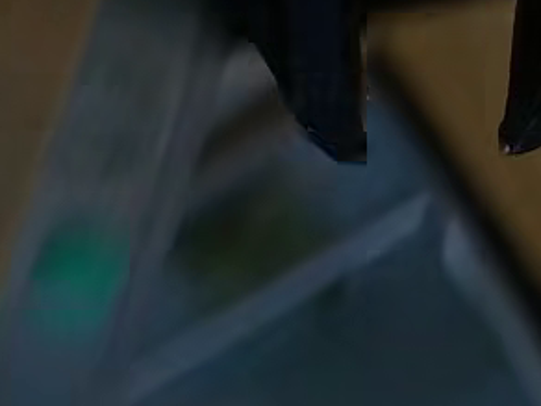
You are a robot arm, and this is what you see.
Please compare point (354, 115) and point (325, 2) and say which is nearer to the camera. point (325, 2)
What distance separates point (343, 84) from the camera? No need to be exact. ~9 centimeters
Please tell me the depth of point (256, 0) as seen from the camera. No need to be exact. ~8 centimeters
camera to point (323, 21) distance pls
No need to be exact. ~8 centimeters
